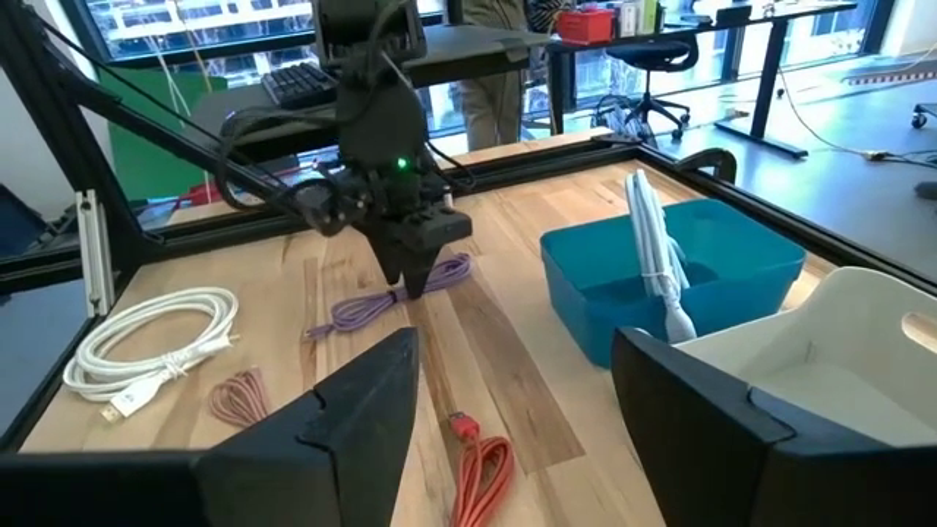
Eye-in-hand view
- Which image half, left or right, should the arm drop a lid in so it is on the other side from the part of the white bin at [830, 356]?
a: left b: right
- a: left
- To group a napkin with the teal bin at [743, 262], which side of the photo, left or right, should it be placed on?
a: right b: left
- a: right
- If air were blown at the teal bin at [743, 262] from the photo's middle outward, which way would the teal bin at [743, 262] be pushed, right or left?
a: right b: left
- a: right
